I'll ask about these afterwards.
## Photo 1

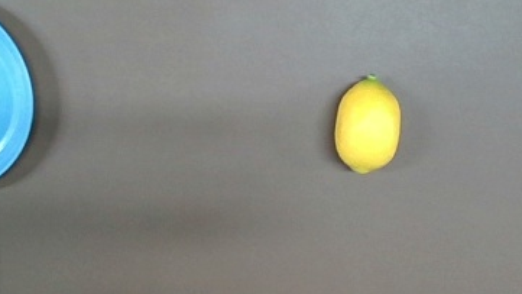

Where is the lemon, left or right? right
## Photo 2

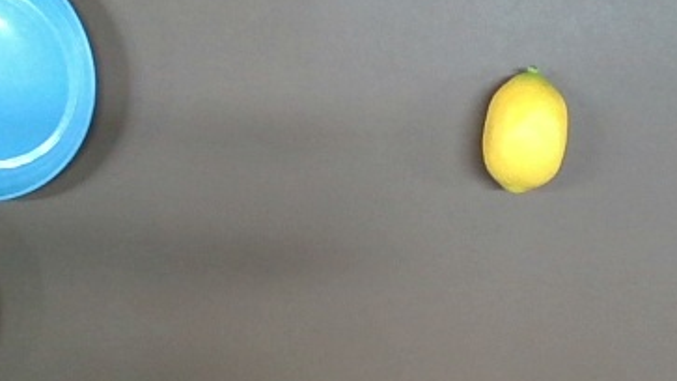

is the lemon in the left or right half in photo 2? right
